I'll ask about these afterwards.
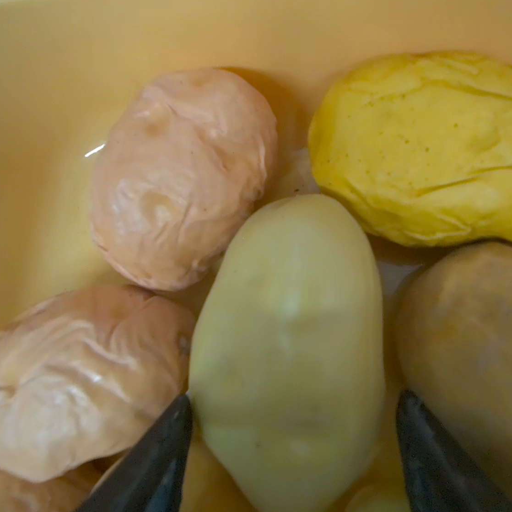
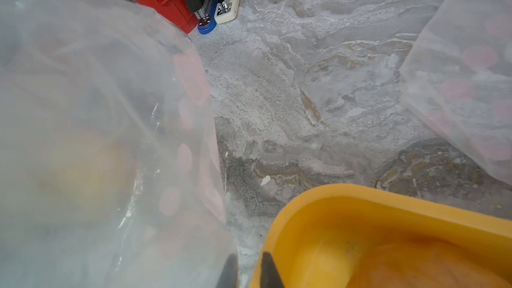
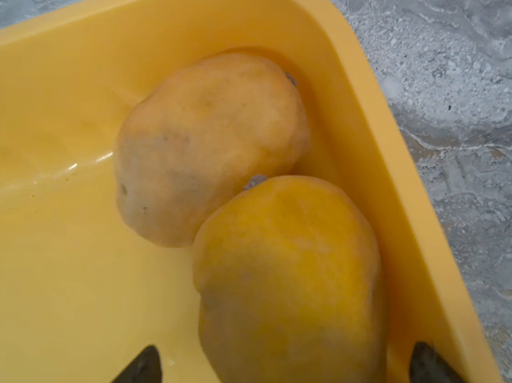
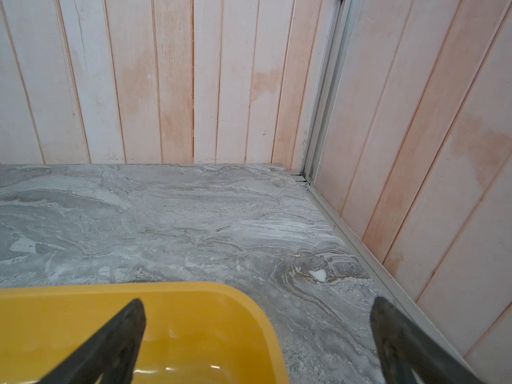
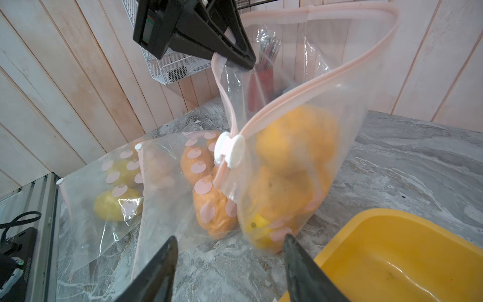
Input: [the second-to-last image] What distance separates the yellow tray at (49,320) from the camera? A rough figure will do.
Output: roughly 17cm
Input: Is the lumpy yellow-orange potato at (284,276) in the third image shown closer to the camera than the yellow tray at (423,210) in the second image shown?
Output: yes
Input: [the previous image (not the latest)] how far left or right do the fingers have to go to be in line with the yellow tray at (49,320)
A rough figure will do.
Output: left 16cm
